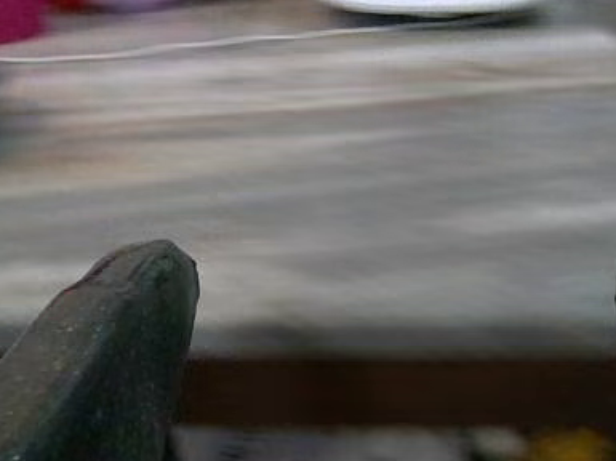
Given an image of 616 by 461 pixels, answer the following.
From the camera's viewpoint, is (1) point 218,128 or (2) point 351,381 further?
(1) point 218,128

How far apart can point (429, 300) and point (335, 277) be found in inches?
1.39

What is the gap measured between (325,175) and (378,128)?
63 mm

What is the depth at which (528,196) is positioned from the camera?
0.271 metres

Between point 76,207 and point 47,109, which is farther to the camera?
point 47,109

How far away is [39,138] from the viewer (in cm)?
37.2

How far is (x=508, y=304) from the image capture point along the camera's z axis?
8.26 inches

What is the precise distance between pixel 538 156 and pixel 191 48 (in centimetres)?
32.4

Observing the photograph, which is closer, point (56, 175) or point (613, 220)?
point (613, 220)

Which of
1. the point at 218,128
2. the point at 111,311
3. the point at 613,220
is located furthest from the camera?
the point at 218,128

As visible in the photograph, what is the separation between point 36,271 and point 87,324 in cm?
19.6

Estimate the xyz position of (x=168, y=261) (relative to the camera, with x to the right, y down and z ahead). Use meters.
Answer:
(-0.020, 0.004, 0.094)

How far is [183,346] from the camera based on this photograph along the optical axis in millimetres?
97

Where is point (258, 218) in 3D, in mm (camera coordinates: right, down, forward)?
(-21, -5, 274)

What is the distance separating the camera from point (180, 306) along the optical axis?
94 millimetres

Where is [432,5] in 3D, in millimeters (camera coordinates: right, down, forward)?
(101, -181, 516)

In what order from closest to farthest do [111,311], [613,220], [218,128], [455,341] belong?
1. [111,311]
2. [455,341]
3. [613,220]
4. [218,128]

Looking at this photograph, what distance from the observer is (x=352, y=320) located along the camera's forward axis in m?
0.211

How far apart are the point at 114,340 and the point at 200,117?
0.328 meters

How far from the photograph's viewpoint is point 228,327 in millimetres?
215

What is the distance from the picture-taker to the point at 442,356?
0.206m

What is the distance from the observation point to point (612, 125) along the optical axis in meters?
0.333

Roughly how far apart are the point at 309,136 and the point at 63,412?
29.5cm
